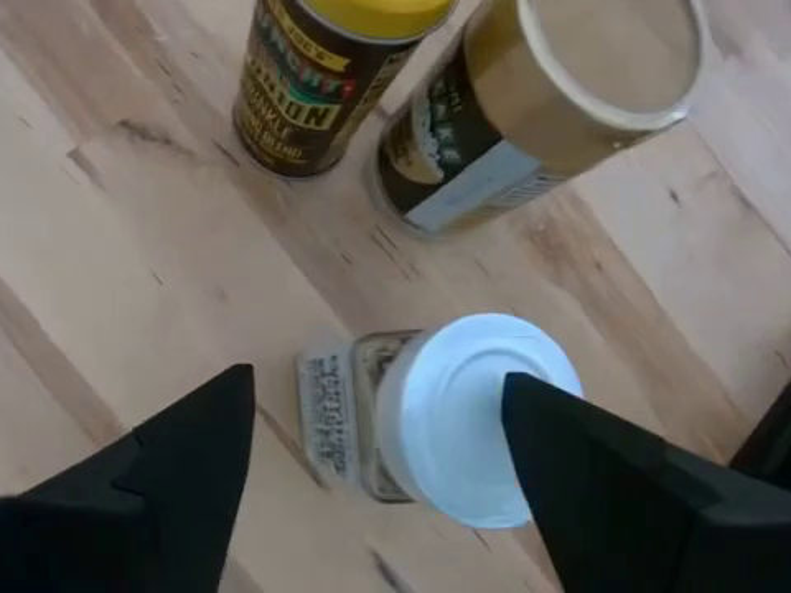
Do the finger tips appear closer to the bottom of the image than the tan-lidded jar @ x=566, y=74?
Yes.
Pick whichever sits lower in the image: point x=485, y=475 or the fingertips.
Point x=485, y=475.
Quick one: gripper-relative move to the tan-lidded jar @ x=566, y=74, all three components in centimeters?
4.5 cm to the right, 6.2 cm up and 4.1 cm forward.
